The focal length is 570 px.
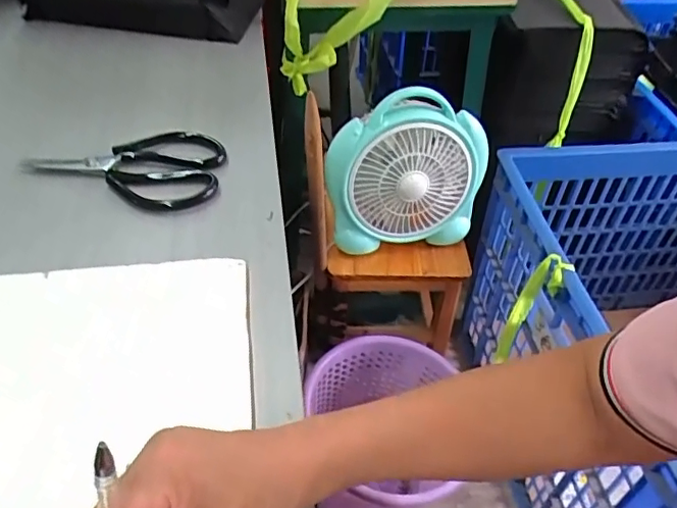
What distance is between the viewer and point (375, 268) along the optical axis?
886 mm

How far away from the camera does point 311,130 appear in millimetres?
697

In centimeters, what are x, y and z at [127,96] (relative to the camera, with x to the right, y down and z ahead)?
(-22.8, -17.1, 62.3)

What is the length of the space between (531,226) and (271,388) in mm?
637

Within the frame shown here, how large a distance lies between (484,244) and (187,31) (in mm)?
666

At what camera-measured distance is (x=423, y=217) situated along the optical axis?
0.87 metres

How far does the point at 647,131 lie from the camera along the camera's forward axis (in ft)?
3.90

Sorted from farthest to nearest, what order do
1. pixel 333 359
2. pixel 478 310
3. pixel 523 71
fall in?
1. pixel 478 310
2. pixel 523 71
3. pixel 333 359

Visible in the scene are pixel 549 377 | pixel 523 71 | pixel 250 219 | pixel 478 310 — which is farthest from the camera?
pixel 478 310

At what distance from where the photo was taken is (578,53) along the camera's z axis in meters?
1.07

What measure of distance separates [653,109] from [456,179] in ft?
1.83

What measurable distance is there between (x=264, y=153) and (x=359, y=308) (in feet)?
2.43

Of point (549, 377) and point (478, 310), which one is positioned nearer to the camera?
point (549, 377)

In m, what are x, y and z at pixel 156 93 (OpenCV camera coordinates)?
(-0.197, -0.174, 0.623)

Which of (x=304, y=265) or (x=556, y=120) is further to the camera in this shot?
(x=304, y=265)

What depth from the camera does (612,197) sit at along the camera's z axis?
110.0 centimetres

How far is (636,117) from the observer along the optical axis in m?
1.16

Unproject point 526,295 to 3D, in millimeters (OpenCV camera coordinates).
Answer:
(284, 62, 868)

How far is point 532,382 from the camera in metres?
0.37

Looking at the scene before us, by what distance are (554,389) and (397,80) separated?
1376mm

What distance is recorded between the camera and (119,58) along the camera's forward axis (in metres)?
0.67

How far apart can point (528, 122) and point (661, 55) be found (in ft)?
1.08

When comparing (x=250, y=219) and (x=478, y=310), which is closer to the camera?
(x=250, y=219)
